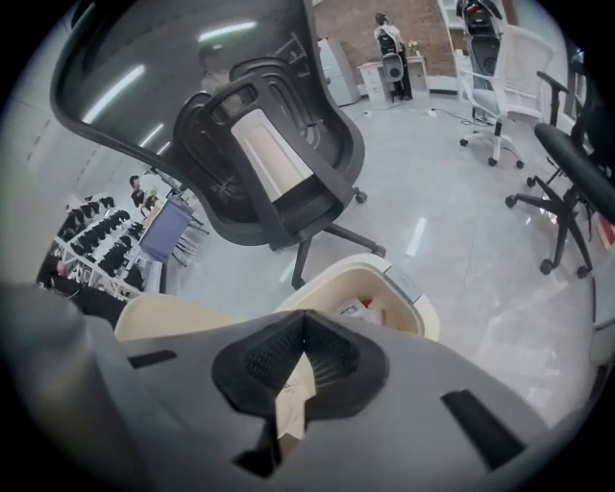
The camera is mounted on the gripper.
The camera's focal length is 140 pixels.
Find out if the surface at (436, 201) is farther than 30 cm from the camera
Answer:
Yes
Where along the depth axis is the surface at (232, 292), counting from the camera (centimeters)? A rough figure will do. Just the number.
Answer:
101
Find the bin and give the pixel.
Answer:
(423, 309)
